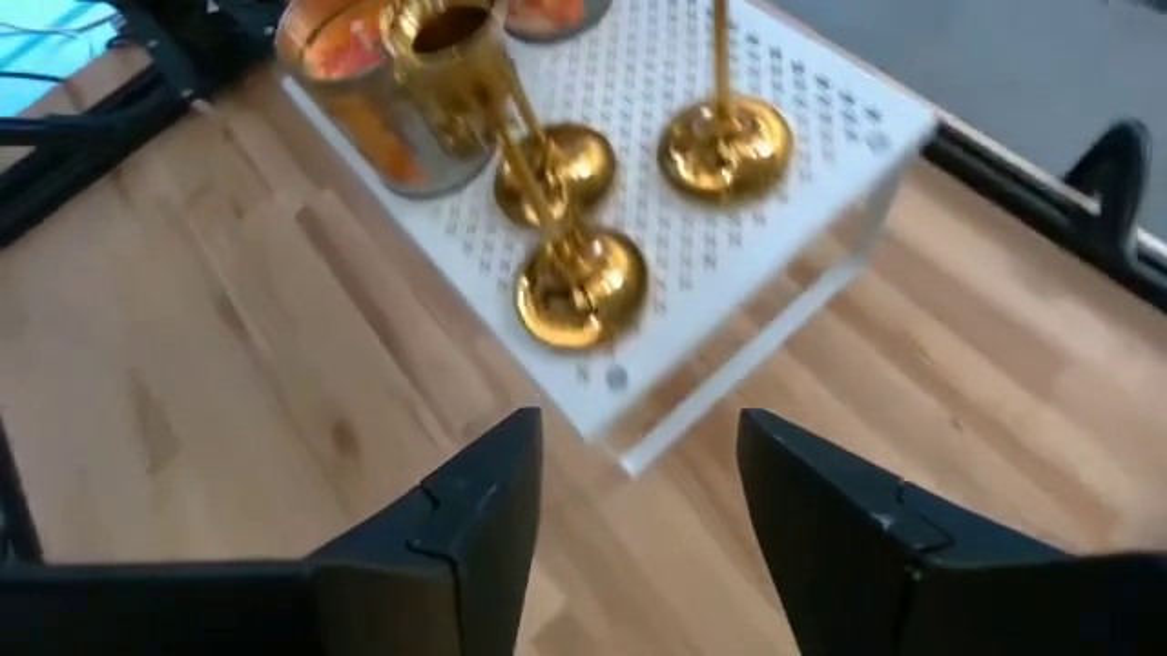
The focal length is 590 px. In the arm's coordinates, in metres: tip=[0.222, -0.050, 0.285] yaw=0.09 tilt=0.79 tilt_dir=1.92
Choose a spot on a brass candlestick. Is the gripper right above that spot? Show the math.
Brass candlestick: pixel (726, 139)
Spot straight below the gripper: (728, 533)
Offset right in the image ≈ 0.020 m
Offset up in the image ≈ 0.169 m
Image right, in the arm's axes = (cos(yaw), sin(yaw)) = (cos(0.09), sin(0.09)) = (0.996, 0.090)
Image up, in the arm's axes = (-sin(yaw), cos(yaw)) = (-0.090, 0.996)
Move = offset right × image right + offset up × image up = 0.020 × (0.996, 0.090) + 0.169 × (-0.090, 0.996) = (0.005, 0.170) m
Target = tip + move = (0.222, -0.050) + (0.005, 0.170) = (0.227, 0.120) m
Distance to move = √(0.005² + 0.170²) = 0.170 m
Lined up (within 0.02 m)? 0.170 ≥ 0.02, so no
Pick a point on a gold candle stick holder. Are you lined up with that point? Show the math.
Gold candle stick holder: pixel (580, 288)
Spot straight below the gripper: (728, 533)
Offset right in the image ≈ -0.051 m
Offset up in the image ≈ 0.096 m
Image right, in the arm's axes = (cos(yaw), sin(yaw)) = (cos(0.09), sin(0.09)) = (0.996, 0.090)
Image up, in the arm's axes = (-sin(yaw), cos(yaw)) = (-0.090, 0.996)
Move = offset right × image right + offset up × image up = -0.051 × (0.996, 0.090) + 0.096 × (-0.090, 0.996) = (-0.059, 0.091) m
Target = tip + move = (0.222, -0.050) + (-0.059, 0.091) = (0.163, 0.041) m
Distance to move = √((-0.059)² + 0.091²) = 0.108 m
Lined up (within 0.02 m)? 0.108 ≥ 0.02, so no
